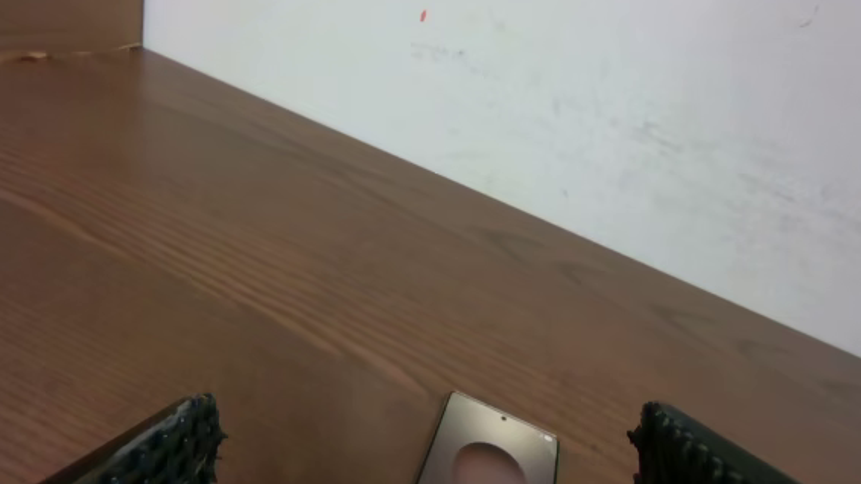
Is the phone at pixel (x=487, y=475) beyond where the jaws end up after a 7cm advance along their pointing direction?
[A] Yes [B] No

A

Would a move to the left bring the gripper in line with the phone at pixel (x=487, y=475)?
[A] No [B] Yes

A

